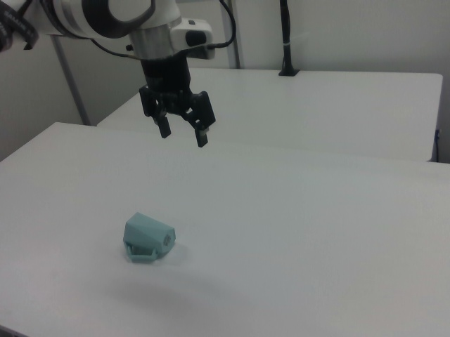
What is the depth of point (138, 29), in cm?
64.9
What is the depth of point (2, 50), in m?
0.575
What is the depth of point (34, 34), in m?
0.608
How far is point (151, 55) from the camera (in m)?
0.660
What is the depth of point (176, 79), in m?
0.693
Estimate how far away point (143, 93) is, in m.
0.769
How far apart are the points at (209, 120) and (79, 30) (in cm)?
24.7
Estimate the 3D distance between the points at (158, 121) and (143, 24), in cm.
20.3
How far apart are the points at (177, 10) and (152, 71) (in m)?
0.101
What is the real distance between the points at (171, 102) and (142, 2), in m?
0.184
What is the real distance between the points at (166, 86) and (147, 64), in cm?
4.5
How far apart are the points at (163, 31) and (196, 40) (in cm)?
5.4
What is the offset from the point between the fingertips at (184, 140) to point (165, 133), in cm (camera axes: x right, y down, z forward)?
-3.8, -1.5, 1.8
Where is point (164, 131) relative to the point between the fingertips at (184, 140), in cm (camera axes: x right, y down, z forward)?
-4.0, -1.7, 1.4
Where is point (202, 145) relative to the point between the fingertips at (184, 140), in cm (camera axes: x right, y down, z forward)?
3.4, 1.2, -3.3
